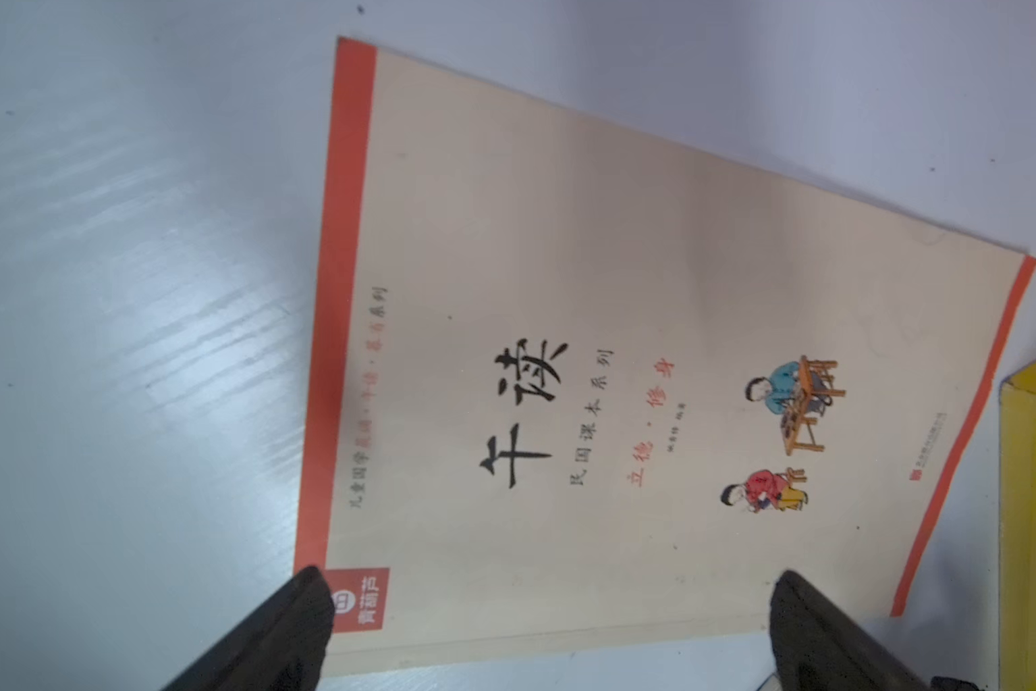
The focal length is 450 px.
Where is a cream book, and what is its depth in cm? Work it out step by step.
Position in the image: (657, 364)
Endpoints: (529, 651), (689, 147)
Size in pixels = √((689 − 529)² + (651 − 147)²) = 529 px
Real size ≈ 16.4 cm
Depth = focal length × real size ÷ size in pixels = 450 × 16.4 ÷ 529 = 14.0 cm
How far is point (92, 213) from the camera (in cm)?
9.6
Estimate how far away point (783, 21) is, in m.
0.133
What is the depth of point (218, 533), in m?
0.119
